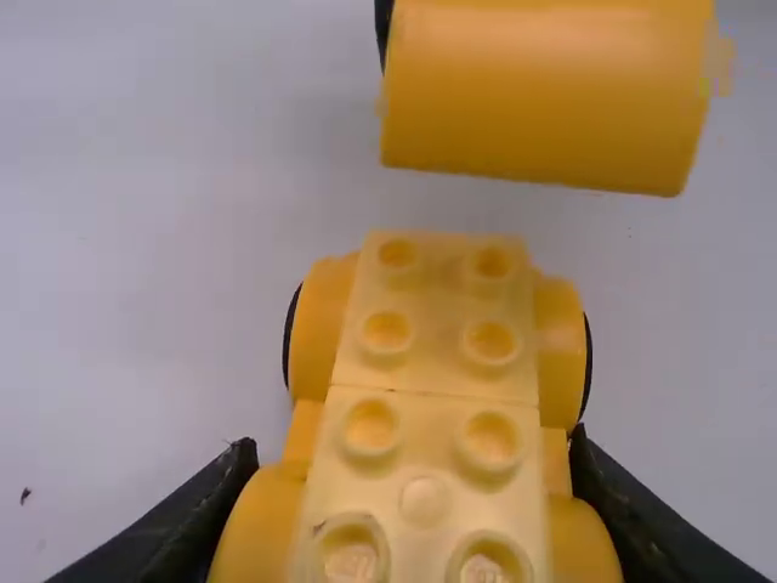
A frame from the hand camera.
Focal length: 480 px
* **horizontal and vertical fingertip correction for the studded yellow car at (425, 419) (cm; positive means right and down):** [0, -3]
